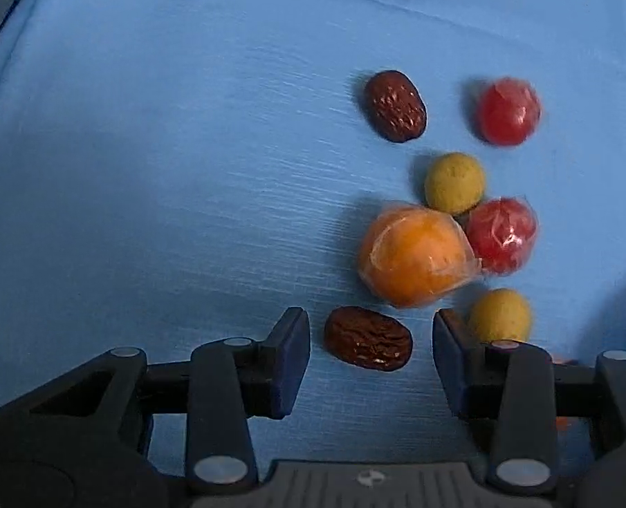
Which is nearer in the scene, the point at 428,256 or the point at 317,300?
the point at 428,256

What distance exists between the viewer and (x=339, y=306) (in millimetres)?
202

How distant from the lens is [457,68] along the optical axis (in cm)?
24.1

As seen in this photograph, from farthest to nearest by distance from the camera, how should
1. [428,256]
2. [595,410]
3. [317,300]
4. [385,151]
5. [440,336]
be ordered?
[385,151] > [317,300] > [428,256] > [440,336] > [595,410]

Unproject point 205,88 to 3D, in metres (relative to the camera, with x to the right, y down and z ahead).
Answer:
(-0.048, -0.070, 0.213)

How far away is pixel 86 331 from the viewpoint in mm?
181

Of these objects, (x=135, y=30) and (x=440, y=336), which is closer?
(x=440, y=336)

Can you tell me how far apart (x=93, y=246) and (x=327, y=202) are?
0.097m

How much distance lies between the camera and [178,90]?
0.210 metres

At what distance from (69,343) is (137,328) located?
2.8cm

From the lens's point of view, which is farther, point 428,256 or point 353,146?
point 353,146

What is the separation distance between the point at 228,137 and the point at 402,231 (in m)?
0.084

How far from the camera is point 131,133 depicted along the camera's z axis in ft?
0.657

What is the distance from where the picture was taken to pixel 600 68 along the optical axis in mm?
260

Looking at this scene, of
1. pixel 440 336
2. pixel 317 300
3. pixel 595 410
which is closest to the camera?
pixel 595 410

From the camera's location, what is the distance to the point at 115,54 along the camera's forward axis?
205mm

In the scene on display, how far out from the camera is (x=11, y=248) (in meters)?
0.180

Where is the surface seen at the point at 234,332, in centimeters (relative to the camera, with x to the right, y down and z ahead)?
(-3.0, 3.0, 19.2)

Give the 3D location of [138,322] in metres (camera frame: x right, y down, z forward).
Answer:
(-0.066, 0.027, 0.186)

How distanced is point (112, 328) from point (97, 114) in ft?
0.287

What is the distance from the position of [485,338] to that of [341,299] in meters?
0.059

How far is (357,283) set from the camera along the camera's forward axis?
0.674 ft

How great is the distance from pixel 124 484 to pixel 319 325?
0.141 meters
